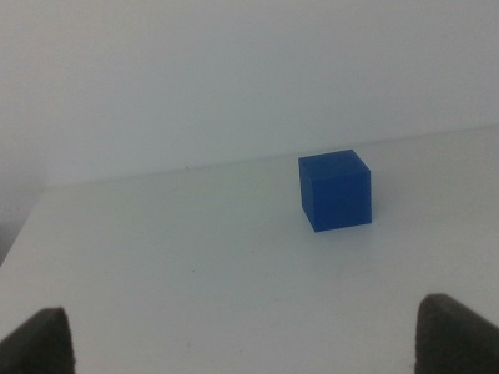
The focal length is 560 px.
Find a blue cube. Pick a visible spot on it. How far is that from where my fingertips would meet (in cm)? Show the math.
Where the fingertips would meet: at (254, 336), depth: about 11.9 cm
Blue cube: at (334, 172), depth: about 47.3 cm
Forward = object depth - fingertip depth = 47.3 - 11.9 = 35.4 cm
Right of the fingertips: about 7.9 cm
Down from the fingertips: about -5.3 cm
Distance = sqrt(forward^2 + right^2 + down^2) = sqrt(35.4^2 + 7.9^2 + (-5.3)^2) = 36.7 cm
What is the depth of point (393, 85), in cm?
62.5
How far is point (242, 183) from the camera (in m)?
0.606
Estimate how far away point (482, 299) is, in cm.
38.6
